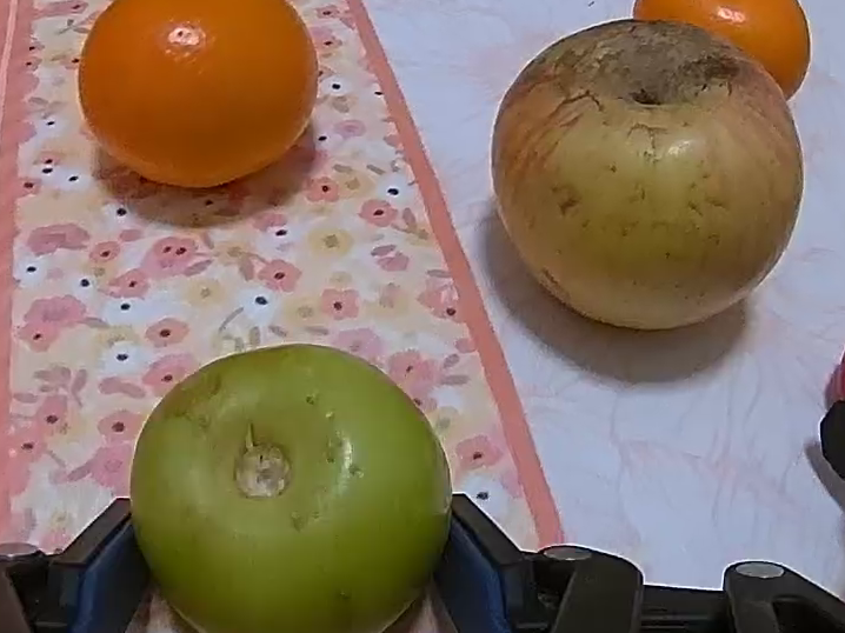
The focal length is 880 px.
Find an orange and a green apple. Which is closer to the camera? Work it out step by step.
Orange: pixel (198, 70), depth ≈ 19.6 cm
Green apple: pixel (290, 484), depth ≈ 12.4 cm
Comparison: 12.4 < 19.6
Closer to the camera: green apple
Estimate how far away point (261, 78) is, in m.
0.203
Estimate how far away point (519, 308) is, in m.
0.204
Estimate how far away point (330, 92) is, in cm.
24.9
